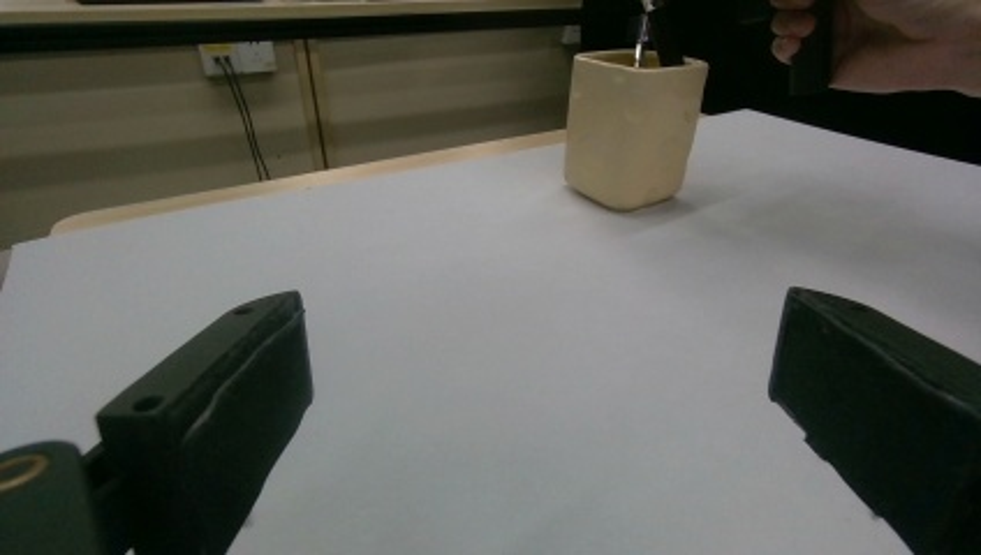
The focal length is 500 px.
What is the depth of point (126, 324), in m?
0.273
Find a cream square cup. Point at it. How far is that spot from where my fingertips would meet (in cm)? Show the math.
Where the fingertips would meet: pixel (534, 311), depth ≈ 11.4 cm
Cream square cup: pixel (635, 105), depth ≈ 35.1 cm
Forward = object depth - fingertip depth = 35.1 - 11.4 = 23.7 cm
Right of the fingertips ≈ 9.1 cm
Down from the fingertips ≈ -12.9 cm
Straight-line distance = sqrt(forward^2 + right^2 + down^2) = sqrt(23.7^2 + 9.1^2 + (-12.9)^2) = 28.5 cm
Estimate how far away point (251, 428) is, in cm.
7.3
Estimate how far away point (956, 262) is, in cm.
34.4
